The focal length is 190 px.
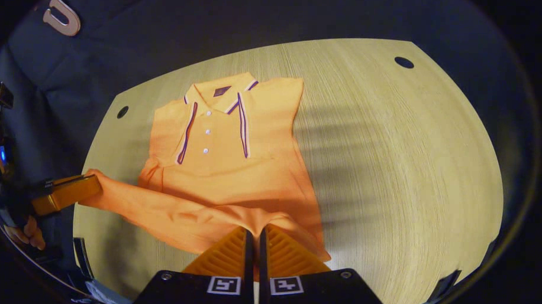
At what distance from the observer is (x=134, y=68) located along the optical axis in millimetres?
452

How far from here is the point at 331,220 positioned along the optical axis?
0.736 feet

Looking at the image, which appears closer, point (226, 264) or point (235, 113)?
point (226, 264)

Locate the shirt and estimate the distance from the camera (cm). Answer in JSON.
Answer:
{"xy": [227, 167], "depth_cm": 28.8}

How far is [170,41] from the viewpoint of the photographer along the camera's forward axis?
1.276 feet

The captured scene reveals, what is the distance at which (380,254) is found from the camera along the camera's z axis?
184 mm

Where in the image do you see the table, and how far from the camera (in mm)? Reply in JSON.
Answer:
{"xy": [405, 167], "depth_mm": 233}

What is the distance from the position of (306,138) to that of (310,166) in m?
0.054

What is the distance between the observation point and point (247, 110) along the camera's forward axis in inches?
13.35

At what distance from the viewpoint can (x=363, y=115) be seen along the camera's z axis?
11.50 inches

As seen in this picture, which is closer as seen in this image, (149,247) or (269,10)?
(149,247)

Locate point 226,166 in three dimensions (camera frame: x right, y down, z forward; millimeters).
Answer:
(-68, 26, 289)

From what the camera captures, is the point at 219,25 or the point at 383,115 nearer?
the point at 383,115

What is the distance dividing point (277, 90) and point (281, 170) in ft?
0.605

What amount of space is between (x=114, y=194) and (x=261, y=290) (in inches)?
8.64

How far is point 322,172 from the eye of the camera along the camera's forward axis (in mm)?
260

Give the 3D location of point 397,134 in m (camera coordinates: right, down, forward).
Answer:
(0.209, -0.031, 0.261)

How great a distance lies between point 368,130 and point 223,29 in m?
0.437

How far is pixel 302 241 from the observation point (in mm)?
141
